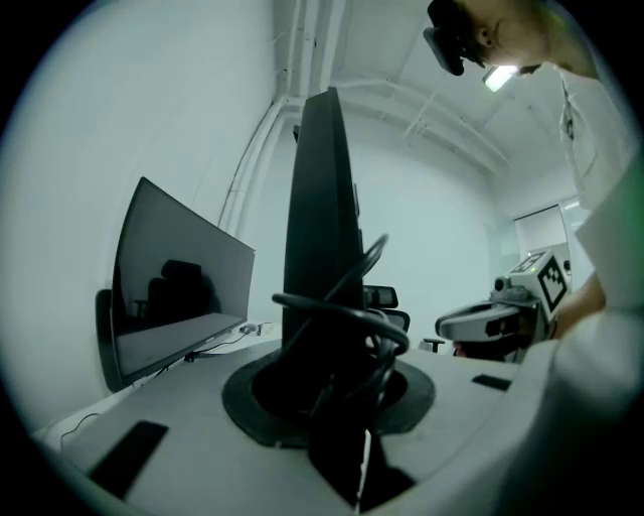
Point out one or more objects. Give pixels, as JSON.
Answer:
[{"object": "keyboard", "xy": [325, 222]}]

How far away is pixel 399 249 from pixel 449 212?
1.011m

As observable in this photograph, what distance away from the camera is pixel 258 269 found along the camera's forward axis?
1132 millimetres

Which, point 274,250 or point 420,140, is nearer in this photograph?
point 274,250

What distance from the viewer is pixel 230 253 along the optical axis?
0.514 metres

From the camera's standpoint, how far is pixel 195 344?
0.322 metres

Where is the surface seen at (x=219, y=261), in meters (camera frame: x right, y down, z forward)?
(-0.345, 0.011, 0.449)

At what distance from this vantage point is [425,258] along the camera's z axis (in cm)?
136.6

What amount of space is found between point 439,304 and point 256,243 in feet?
6.058

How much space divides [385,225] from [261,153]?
129.7 centimetres

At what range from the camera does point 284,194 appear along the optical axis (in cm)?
125.8

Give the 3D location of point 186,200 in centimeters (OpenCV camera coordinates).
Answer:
(-56.6, -24.1, 47.9)

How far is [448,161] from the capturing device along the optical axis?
5.743 ft

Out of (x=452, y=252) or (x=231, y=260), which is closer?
(x=231, y=260)

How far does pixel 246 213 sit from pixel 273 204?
1.021 ft

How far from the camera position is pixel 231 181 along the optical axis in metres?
0.805

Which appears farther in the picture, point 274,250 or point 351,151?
point 351,151

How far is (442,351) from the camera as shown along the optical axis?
121.8 cm
